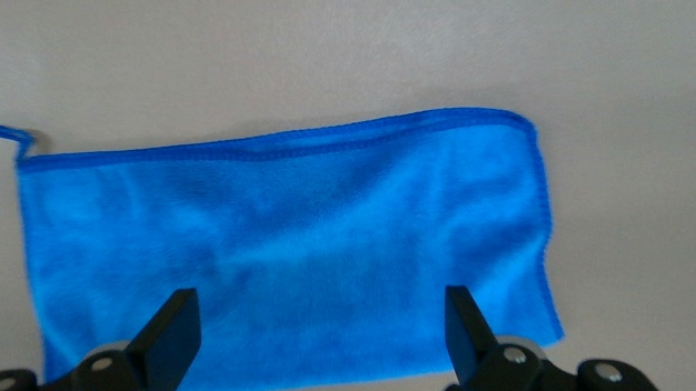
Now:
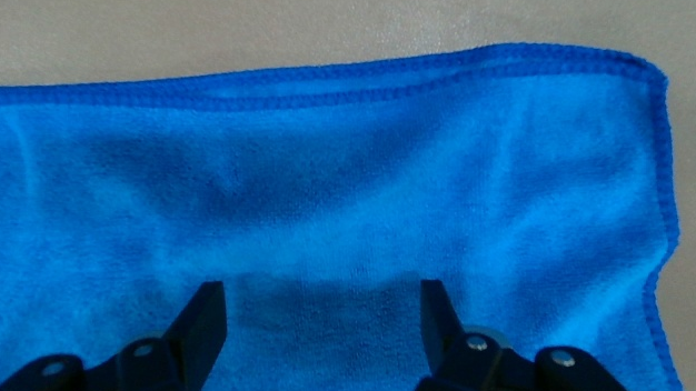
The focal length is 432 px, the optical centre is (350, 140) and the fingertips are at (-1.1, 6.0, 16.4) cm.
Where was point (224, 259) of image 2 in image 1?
[261, 255]
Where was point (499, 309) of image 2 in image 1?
[441, 280]
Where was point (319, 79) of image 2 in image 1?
[316, 136]
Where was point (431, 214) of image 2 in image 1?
[393, 220]
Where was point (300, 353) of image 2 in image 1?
[313, 314]
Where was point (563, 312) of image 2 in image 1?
[481, 279]
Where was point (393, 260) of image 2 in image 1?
[370, 250]
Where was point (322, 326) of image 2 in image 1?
[326, 296]
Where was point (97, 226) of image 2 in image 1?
[178, 237]
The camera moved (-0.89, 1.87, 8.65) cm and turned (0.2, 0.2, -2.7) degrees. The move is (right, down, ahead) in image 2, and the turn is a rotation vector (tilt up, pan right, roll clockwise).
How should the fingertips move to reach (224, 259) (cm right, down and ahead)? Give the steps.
In image 1: (261, 255)
Lens distortion: small
Corrected for the turn = (261, 255) rotated by (-0.2, -0.2, 2.7) degrees = (254, 252)
Disparity in x = 254 − 224 = 30 px
Pixels from centre = 254 − 350 = -96 px
Depth = (focal length × move right − pixels from centre × move ahead) / disparity = (432 × (-0.89) − (-96) × 8.65) / 30 = (-384.48 − (-830.4)) / 30 = 445.92 / 30 = 14.9 cm
Right of the camera = (x − centre x) × depth / focal length = (224 − 350) × 14.9 / 432 = -4.3 cm
Down from the camera = (y − centre y) × depth / focal length = (259 − 140) × 14.9 / 432 = 4.1 cm
Offset = (right, down, depth) − fingertips = (-4.3, 4.1, 14.9) − (-1.1, 6.0, 16.4) = (-3.2, -1.9, -1.5) cm
Would the fingertips close on that exact spot? no
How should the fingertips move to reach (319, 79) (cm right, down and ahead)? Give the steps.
In image 1: (316, 136)
Lens distortion: small
Corrected for the turn = (316, 136) rotated by (-0.2, -0.2, 2.7) degrees = (315, 136)
Disparity in y = 136 − 79 = 57 px
Pixels from centre = 136 − 140 = -4 px
Depth = (focal length × move down − pixels from centre × move ahead) / disparity = (432 × 1.87 − (-4) × 8.65) / 57 = (807.84 − (-34.6)) / 57 = 842.44 / 57 = 14.8 cm
Right of the camera = (x − centre x) × depth / focal length = (319 − 350) × 14.8 / 432 = -1.1 cm
Down from the camera = (y − centre y) × depth / focal length = (79 − 140) × 14.8 / 432 = -2.1 cm
Offset = (right, down, depth) − fingertips = (-1.1, -2.1, 14.8) − (-1.1, 6.0, 16.4) = (0.0, -8.1, -1.6) cm
Would the fingertips close on that exact spot? no
